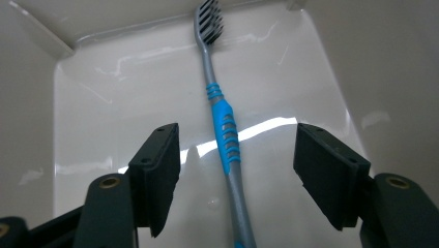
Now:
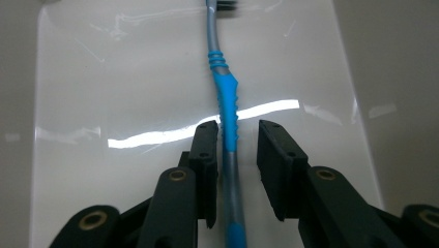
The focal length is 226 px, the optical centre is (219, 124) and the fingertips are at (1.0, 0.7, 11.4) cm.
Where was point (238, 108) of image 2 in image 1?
[236, 130]
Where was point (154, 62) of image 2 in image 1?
[156, 98]
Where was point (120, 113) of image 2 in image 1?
[128, 144]
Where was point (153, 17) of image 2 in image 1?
[152, 58]
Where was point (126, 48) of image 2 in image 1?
[130, 88]
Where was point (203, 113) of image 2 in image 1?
[203, 138]
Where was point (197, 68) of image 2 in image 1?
[195, 100]
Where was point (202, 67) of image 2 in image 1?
[200, 98]
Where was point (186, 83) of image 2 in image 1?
[187, 113]
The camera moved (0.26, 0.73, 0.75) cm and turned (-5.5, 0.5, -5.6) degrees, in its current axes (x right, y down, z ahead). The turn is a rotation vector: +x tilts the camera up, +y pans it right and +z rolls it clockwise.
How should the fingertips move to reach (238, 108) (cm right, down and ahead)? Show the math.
Match in image 1: (236, 130)
Lens distortion: small
Without the rotation = (236, 130) rotated by (5.5, -0.5, 5.6) degrees = (234, 110)
Disparity in x = 234 - 238 = -4 px, too small to triangulate
Depth ≈ 11.9 cm
Right of the camera = (x - centre x) × depth / focal length = (238 - 219) × 11.9 / 226 = 1.0 cm
Down from the camera = (y - centre y) × depth / focal length = (108 - 124) × 11.9 / 226 = -0.8 cm
Offset = (right, down, depth) - fingertips = (1.0, -0.8, 11.9) - (1.0, 0.7, 11.4) = (0.0, -1.5, 0.5) cm
Between the fingers? maybe
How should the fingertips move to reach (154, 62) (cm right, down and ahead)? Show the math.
Match in image 1: (156, 98)
Lens distortion: small
Without the rotation = (156, 98) rotated by (5.5, -0.5, 5.6) degrees = (157, 69)
Disparity in y = 69 - 62 = 7 px, too small to triangulate
Depth ≈ 12.4 cm
Right of the camera = (x - centre x) × depth / focal length = (154 - 219) × 12.4 / 226 = -3.6 cm
Down from the camera = (y - centre y) × depth / focal length = (62 - 124) × 12.4 / 226 = -3.4 cm
Offset = (right, down, depth) - fingertips = (-3.6, -3.4, 12.4) - (1.0, 0.7, 11.4) = (-4.6, -4.1, 1.0) cm
Between the fingers? no
